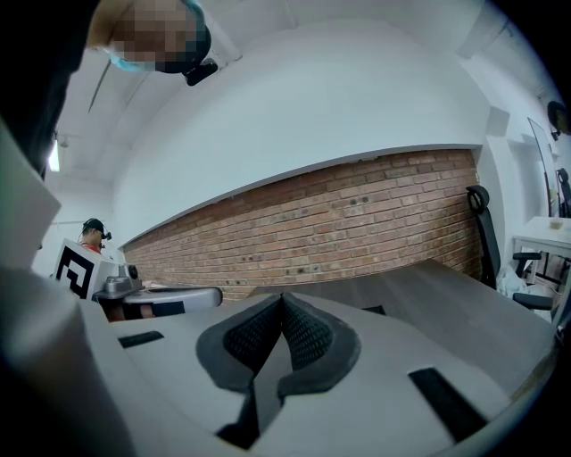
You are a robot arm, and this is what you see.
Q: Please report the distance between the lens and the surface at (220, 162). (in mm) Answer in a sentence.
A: As far as I can tell, the surface at (220, 162) is 795 mm from the camera.
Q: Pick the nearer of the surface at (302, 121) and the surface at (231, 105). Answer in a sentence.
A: Weighing the surface at (302, 121) against the surface at (231, 105) for camera distance, the nearer is the surface at (302, 121).
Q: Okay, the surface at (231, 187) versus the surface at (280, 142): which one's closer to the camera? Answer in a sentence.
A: Comparing the surface at (231, 187) and the surface at (280, 142), the smaller distance from the camera belongs to the surface at (280, 142).
